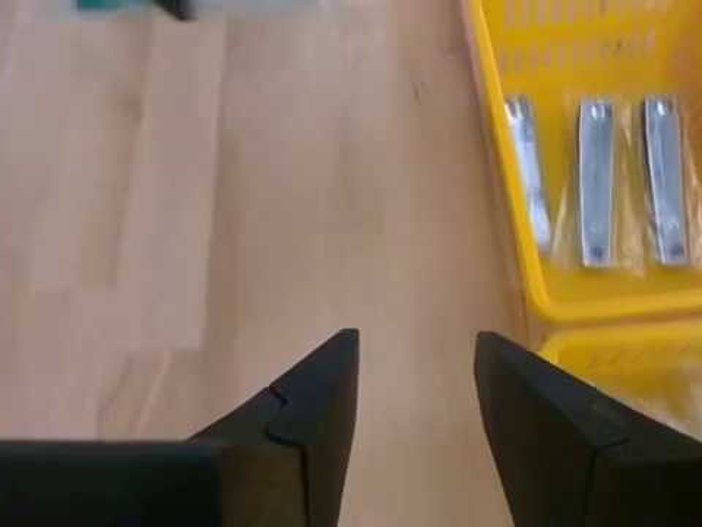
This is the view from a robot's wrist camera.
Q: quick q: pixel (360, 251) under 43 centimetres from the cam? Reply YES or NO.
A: YES.
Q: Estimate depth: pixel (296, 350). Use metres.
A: Approximately 0.21 metres.
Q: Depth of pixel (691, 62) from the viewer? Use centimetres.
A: Estimated at 21 centimetres.
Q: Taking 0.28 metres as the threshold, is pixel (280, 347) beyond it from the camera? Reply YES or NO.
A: NO.
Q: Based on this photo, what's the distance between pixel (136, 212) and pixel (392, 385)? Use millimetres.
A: About 155 millimetres apart.
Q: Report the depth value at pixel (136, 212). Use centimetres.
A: Estimated at 25 centimetres.
